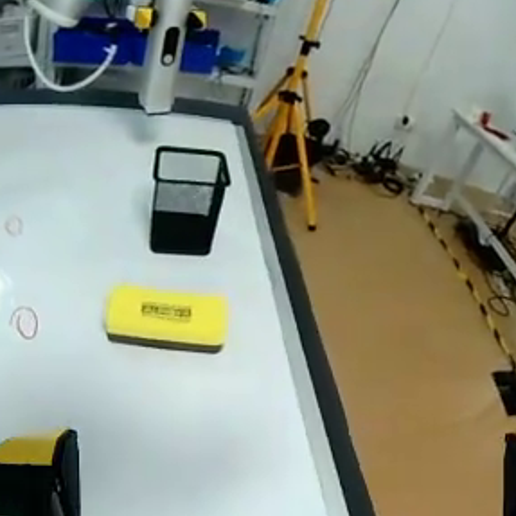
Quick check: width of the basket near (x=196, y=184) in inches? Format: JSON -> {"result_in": 2.9}
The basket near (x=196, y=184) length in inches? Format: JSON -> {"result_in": 4.7}
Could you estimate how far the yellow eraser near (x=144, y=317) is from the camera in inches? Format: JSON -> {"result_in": 12.3}
